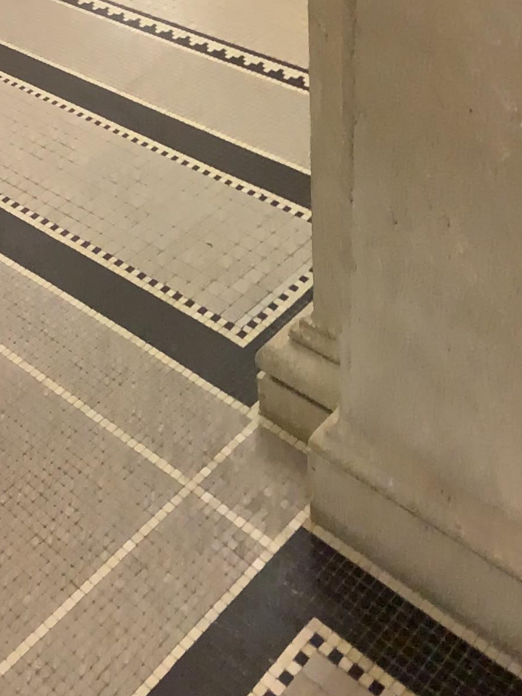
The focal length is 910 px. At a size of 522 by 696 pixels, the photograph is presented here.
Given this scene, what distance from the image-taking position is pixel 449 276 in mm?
1124

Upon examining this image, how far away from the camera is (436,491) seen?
1.41 m

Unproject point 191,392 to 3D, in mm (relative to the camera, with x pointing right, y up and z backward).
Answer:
(-145, -91, -1908)

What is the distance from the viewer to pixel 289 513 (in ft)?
5.51

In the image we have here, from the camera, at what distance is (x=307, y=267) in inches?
81.7

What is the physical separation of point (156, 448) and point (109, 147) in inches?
43.0

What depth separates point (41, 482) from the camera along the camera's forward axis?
5.76 ft

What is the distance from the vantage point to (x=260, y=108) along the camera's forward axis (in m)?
2.64

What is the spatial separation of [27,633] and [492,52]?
3.86ft

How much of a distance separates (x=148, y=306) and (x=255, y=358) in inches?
12.7

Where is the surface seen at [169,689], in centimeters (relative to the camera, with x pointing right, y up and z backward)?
(-14, -53, -147)

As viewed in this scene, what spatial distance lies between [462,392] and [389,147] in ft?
1.21

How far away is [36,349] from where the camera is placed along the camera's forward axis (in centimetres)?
201

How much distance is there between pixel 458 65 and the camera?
36.4 inches

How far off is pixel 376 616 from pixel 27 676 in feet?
1.85

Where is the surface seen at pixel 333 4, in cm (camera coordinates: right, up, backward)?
(9, 43, -111)

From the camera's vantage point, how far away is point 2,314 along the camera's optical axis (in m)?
2.09
